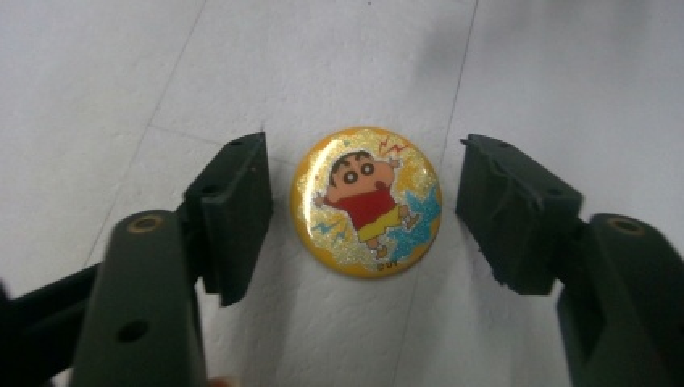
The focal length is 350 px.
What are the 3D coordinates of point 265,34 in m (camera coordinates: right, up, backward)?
(-0.026, 0.055, -0.120)

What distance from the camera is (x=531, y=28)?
124 mm

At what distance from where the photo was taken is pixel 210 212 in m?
0.067

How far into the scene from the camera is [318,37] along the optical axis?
0.120 metres

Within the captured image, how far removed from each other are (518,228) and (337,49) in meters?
0.083

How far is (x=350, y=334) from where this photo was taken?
96mm

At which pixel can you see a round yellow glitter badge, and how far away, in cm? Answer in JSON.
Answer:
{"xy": [367, 200], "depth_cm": 9.9}

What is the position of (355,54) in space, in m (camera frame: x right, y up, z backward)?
(0.005, 0.048, -0.119)

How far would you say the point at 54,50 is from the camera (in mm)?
116

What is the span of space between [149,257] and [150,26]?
0.097m

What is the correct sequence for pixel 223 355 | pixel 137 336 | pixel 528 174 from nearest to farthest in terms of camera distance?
1. pixel 137 336
2. pixel 528 174
3. pixel 223 355

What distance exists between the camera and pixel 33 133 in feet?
0.356

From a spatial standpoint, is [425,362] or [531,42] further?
[531,42]

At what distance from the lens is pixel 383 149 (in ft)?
0.339

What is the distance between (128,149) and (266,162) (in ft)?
0.159

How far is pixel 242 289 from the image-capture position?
78 millimetres
